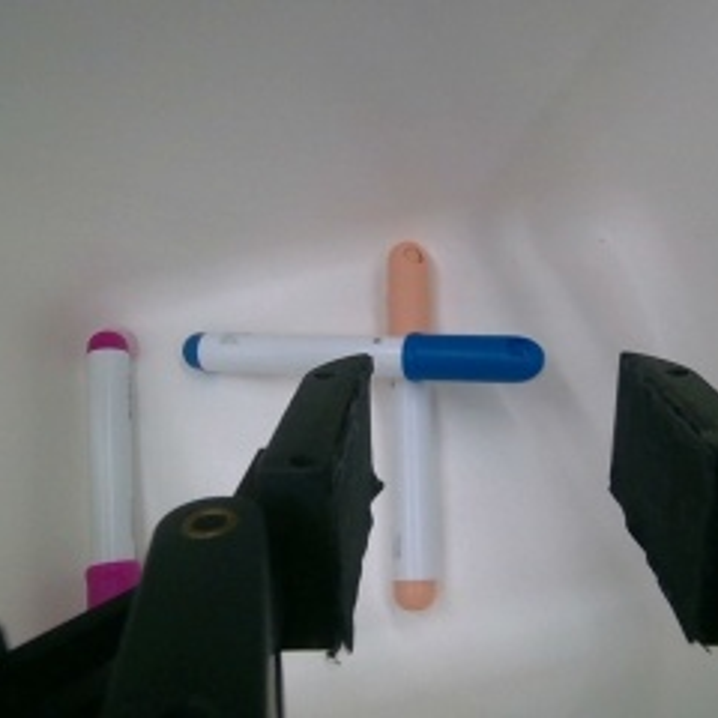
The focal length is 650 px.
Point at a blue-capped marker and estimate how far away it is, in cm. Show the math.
Location: (423, 357)
Endpoints: (183, 355), (542, 359)
Apparent span = √((542 - 183)² + (359 - 355)²) = 359 px
Actual span ≈ 13.3 cm
Distance from the camera = focal length × actual span / apparent span = 650 × 13.3 / 359 = 24.1 cm
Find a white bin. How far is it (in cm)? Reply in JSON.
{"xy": [157, 169], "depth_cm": 20.3}
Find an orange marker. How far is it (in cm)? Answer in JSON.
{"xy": [411, 318], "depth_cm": 25.0}
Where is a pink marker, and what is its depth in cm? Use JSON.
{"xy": [115, 566], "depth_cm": 21.8}
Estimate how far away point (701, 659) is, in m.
0.218
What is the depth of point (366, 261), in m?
0.261
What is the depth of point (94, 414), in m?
0.236
